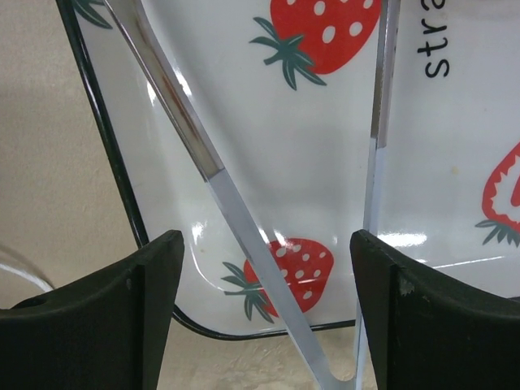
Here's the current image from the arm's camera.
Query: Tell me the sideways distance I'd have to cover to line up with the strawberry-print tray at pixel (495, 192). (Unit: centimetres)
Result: right 11.8
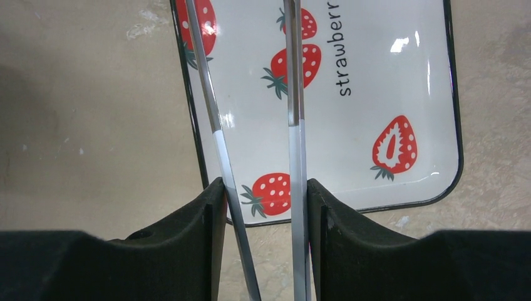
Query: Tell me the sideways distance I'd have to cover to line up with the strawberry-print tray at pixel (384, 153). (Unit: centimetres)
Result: right 12.1
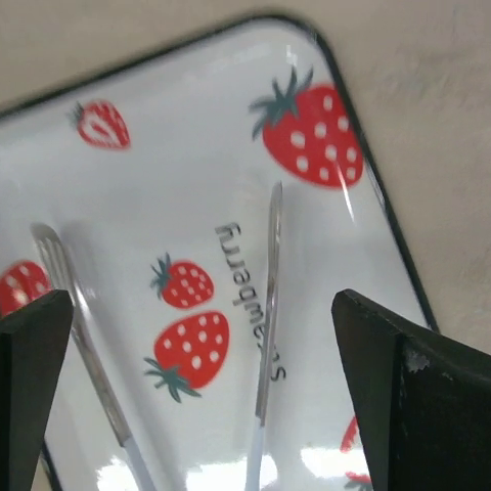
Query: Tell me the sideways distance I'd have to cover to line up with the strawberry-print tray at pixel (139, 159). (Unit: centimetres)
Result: left 4.4
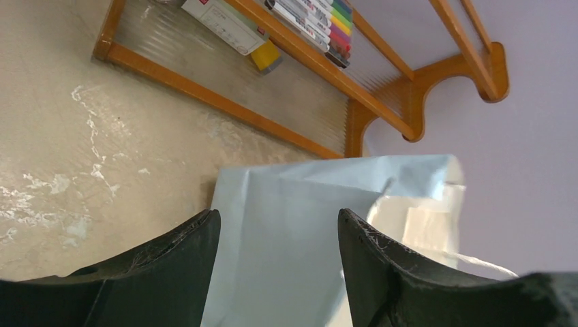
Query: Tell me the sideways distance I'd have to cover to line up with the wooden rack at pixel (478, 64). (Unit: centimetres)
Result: right 26.1
